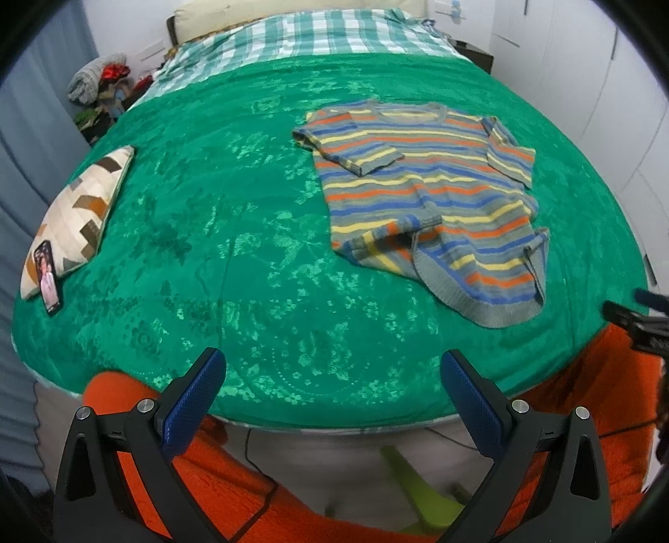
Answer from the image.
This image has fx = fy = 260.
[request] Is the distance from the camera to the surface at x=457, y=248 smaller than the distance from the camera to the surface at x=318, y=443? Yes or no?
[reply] Yes.
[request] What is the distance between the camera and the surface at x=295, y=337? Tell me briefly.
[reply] Looks like 26.6 cm.
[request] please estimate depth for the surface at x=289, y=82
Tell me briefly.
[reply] The camera is 56.6 cm from the surface at x=289, y=82.
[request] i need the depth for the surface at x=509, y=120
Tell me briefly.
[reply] I'd estimate 47.6 cm.
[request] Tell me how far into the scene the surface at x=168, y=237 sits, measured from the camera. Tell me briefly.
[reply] Its depth is about 33.1 cm.
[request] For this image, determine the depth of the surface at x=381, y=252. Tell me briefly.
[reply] Maybe 28.6 cm.
